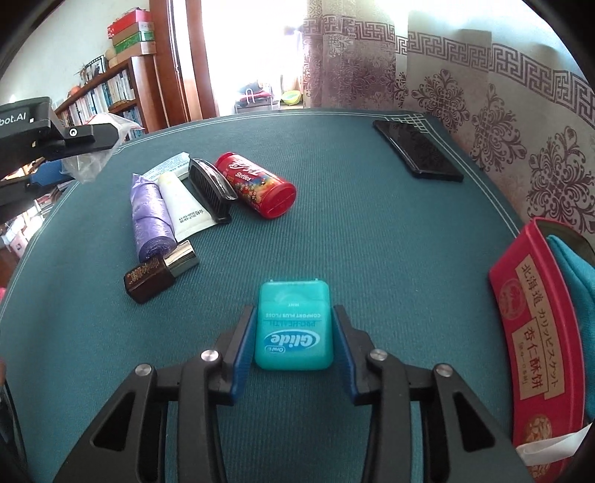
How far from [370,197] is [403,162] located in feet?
0.315

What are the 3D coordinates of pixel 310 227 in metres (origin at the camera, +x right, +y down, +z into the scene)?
(0.013, -0.022, 0.179)

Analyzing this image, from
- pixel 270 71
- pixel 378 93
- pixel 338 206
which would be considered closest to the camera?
pixel 338 206

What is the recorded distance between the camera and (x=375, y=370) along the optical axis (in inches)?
2.84

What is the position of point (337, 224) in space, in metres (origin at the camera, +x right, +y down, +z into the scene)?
(0.035, -0.024, 0.179)

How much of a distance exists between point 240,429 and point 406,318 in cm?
11.6

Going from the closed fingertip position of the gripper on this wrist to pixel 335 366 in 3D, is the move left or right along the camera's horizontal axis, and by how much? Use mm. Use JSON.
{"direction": "right", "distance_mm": 22}

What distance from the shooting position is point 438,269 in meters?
0.146

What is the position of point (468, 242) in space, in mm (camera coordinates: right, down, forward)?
(155, -12, 161)

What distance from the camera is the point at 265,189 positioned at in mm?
170

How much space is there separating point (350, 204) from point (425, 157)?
14.8 centimetres

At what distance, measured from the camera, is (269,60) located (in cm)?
262.8

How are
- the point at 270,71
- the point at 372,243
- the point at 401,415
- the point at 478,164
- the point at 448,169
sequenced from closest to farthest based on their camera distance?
the point at 401,415, the point at 372,243, the point at 448,169, the point at 478,164, the point at 270,71

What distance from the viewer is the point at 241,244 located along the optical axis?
17.1 cm

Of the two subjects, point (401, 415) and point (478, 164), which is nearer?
point (401, 415)

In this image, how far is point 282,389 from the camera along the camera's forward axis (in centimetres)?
10.6

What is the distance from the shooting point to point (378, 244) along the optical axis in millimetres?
164

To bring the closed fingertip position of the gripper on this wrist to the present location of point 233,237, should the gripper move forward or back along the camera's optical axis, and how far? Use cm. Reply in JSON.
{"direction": "forward", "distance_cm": 4.7}

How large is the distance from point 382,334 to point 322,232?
3.47 inches

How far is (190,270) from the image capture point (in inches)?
6.23

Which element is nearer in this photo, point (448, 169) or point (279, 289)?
point (279, 289)

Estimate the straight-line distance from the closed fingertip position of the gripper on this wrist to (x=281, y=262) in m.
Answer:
0.044

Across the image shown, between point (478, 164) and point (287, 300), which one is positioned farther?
point (478, 164)

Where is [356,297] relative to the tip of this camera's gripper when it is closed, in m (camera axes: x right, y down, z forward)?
(0.038, -0.010, 0.010)

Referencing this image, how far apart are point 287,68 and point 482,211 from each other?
14.635ft

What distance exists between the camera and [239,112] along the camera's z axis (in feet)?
8.833

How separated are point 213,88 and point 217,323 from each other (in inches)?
101.01
